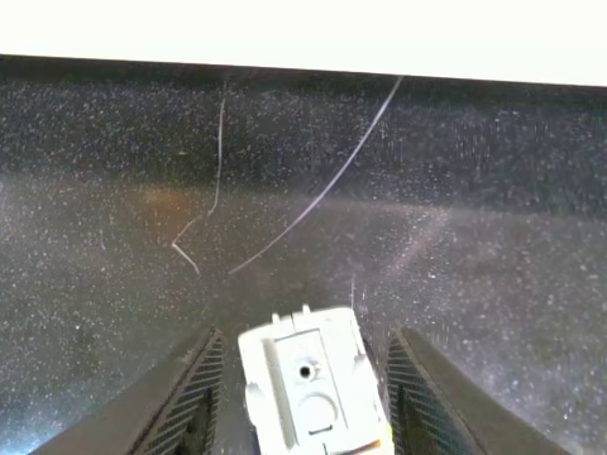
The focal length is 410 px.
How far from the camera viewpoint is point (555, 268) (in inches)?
8.97

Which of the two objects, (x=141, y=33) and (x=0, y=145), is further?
(x=0, y=145)

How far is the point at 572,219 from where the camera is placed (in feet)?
0.775

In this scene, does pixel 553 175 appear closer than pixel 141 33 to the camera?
No

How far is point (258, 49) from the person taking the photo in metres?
0.166

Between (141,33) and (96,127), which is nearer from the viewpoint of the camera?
(141,33)

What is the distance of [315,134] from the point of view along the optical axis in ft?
0.848

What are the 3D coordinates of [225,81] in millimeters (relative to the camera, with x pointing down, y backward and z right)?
(-99, -274, -53)

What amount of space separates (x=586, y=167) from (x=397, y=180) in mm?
109

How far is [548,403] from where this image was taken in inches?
8.16

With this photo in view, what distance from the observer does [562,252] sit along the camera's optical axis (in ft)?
0.756

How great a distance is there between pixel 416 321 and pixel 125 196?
18.5 cm

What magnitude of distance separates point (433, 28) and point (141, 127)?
189 millimetres

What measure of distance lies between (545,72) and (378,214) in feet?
0.351

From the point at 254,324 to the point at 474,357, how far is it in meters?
0.115

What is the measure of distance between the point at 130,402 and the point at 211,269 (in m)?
0.166

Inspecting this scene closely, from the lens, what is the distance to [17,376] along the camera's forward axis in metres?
0.214

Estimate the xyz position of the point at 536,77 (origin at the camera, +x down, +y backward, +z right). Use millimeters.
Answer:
(-57, -160, 89)

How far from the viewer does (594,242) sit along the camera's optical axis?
23.2cm

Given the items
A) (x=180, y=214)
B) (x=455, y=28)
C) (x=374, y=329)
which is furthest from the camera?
(x=180, y=214)

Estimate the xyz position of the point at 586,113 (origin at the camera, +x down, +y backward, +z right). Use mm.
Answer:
(-70, -257, 171)

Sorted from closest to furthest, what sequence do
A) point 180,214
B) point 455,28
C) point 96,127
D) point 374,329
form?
1. point 455,28
2. point 374,329
3. point 180,214
4. point 96,127

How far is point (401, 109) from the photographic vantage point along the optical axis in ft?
0.860
